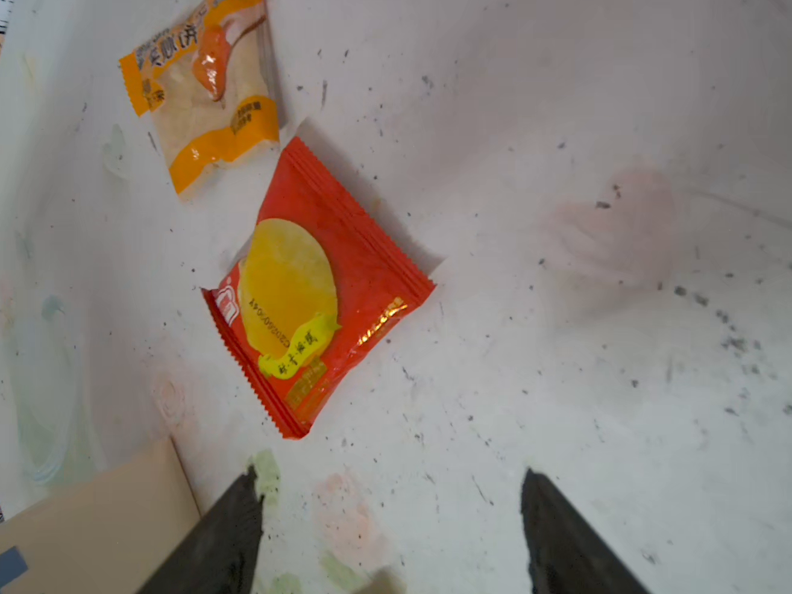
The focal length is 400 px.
1. To slide the orange-yellow packet seen at [202, 73] toward the red-orange packet seen at [323, 284], which way do I push it, right or left, from the camera's view?
right
2. Ranked by vertical place in the image, with rank 1 nearest the top edge, which of the orange-yellow packet seen at [202, 73] or the red-orange packet seen at [323, 284] has the lower-numbered rank?
the orange-yellow packet
3. If this photo were flipped vertically, which side of the orange-yellow packet seen at [202, 73] would the red-orange packet seen at [323, 284] appear on, left or right?
right
4. Taking the top-left corner as the origin, which would have the maximum y pixel coordinate, the red-orange packet seen at [323, 284] or the orange-yellow packet seen at [202, 73]?
the red-orange packet
